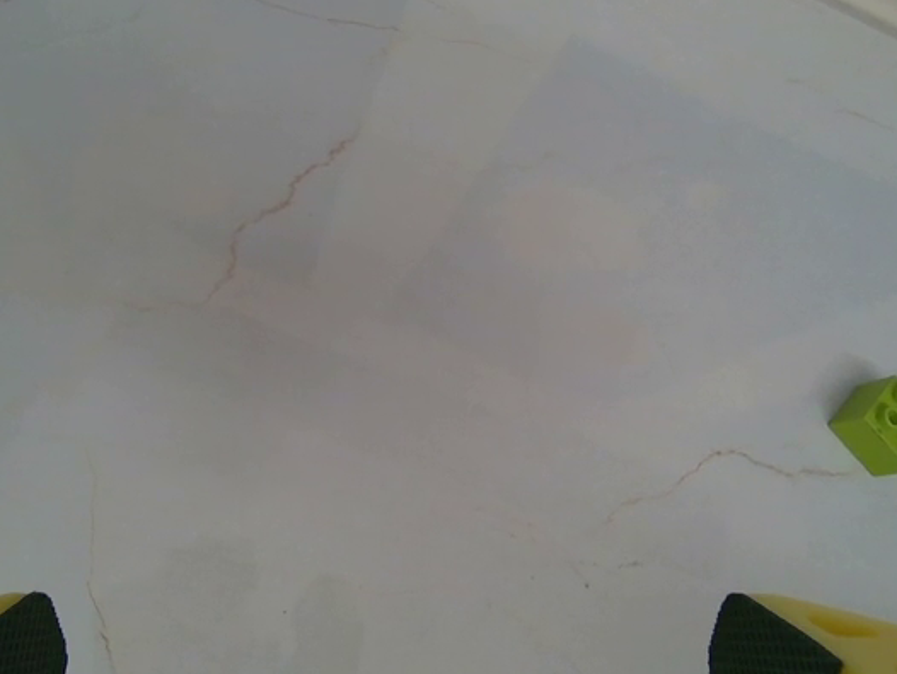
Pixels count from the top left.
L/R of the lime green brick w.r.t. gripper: right
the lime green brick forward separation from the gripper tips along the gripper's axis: 18.6 cm
